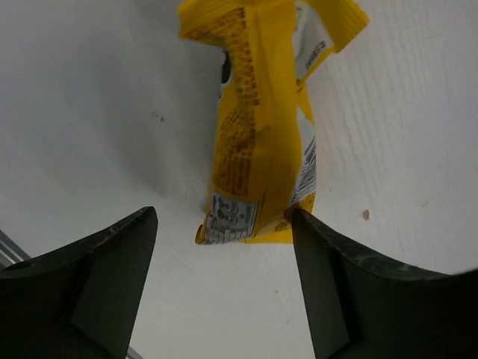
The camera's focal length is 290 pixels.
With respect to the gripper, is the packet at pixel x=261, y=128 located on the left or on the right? right
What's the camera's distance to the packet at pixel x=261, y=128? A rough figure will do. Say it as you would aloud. eleven centimetres
